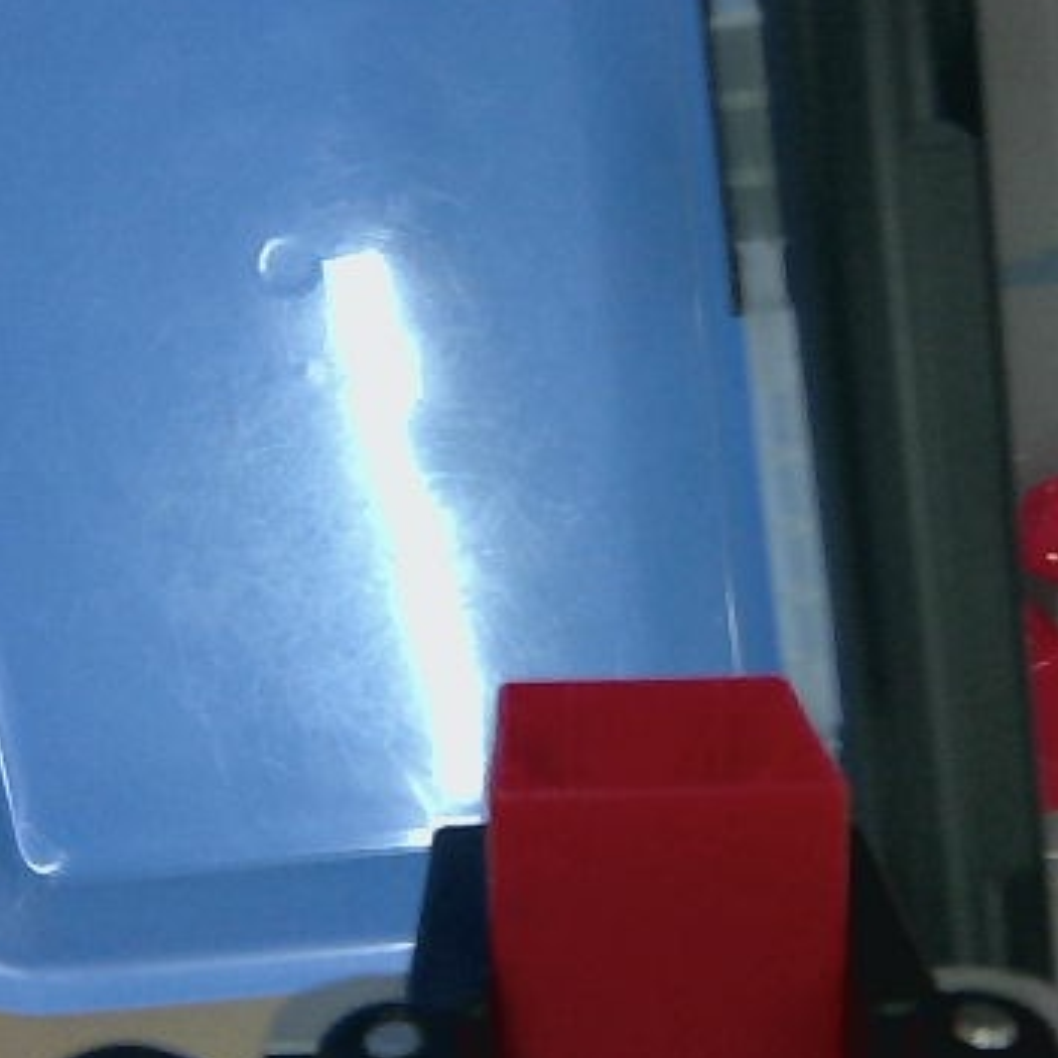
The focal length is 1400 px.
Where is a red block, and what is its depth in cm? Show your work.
Location: (666, 814)
Endpoints: (491, 900), (847, 900)
Apparent span = 847 - 491 = 356 px
Physical span: about 3.2 cm
Distance from the camera = focal length * physical span / apparent span = 1400 * 3.2 / 356 = 12.6 cm
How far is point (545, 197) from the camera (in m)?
0.364
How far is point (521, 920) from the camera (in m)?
0.123
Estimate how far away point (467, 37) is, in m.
0.356
